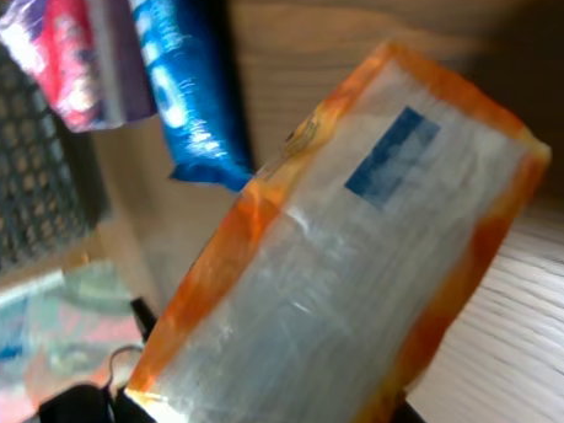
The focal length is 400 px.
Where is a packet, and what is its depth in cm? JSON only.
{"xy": [337, 272], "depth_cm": 5.9}
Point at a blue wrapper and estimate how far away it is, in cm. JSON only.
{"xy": [197, 100], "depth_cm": 17.8}
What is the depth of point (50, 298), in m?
1.007
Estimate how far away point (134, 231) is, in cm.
51.9
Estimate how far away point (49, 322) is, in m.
1.018
